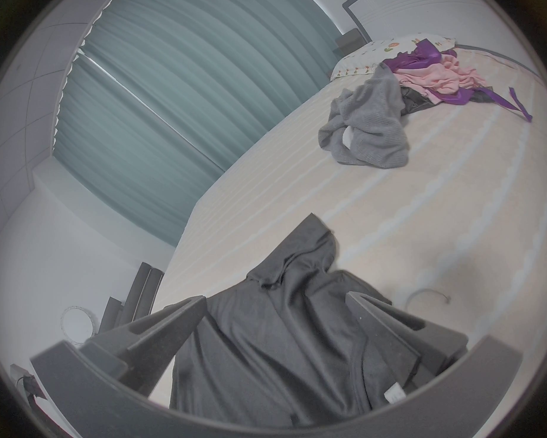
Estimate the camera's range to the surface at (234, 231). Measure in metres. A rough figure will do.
0.4 metres
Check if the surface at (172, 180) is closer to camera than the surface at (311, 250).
no
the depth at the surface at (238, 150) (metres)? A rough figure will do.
1.4 metres
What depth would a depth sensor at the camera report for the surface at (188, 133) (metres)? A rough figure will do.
1.2 metres
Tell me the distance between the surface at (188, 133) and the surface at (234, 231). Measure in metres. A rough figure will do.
1.3 metres
